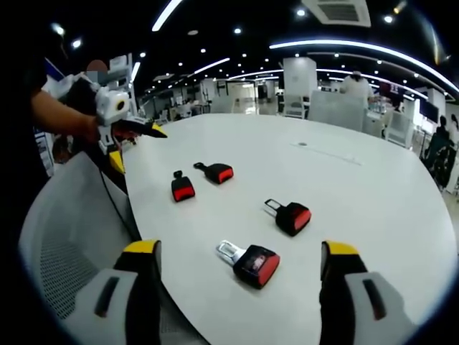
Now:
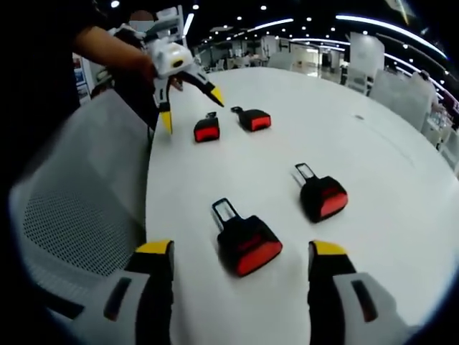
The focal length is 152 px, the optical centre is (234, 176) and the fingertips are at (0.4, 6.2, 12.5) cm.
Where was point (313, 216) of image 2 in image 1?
[290, 232]
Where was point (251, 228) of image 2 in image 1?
[254, 253]
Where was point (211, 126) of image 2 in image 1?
[185, 185]
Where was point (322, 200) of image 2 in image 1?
[293, 219]
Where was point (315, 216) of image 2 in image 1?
[292, 231]
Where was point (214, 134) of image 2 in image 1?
[191, 192]
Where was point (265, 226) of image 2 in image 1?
[263, 248]
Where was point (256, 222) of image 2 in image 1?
[255, 248]
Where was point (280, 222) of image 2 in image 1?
[269, 244]
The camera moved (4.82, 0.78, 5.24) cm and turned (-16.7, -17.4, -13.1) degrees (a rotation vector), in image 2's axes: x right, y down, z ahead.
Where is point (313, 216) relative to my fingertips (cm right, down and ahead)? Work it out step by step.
In image 1: (290, 232)
Lens distortion: too large to triangulate
Depth ≈ 14.9 cm
Right of the camera ≈ 8.8 cm
Down from the camera ≈ 4.5 cm
Offset = (right, down, depth) − fingertips = (8.8, 4.5, 14.9) − (0.4, 6.2, 12.5) = (8.4, -1.7, 2.4) cm
Between the fingers? no
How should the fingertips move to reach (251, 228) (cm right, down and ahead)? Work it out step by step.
In image 1: (254, 253)
Lens distortion: small
With the camera's turn undone = (254, 253) rotated by (16.7, 17.4, 13.1) degrees = (286, 214)
Parallax in x = 286 − 251 = 35 px
Pixels from centre = 286 − 234 = 52 px
Depth = (focal length × move right − pixels from centre × move ahead) / parallax = (152 × 4.82 − 52 × 5.24) / 35 = (732.64 − 272.48) / 35 = 460.16 / 35 = 13.1 cm
Right of the camera ≈ 1.6 cm
Down from the camera ≈ 4.8 cm
Offset = (right, down, depth) − fingertips = (1.6, 4.8, 13.1) − (0.4, 6.2, 12.5) = (1.2, -1.4, 0.6) cm
Between the fingers? maybe
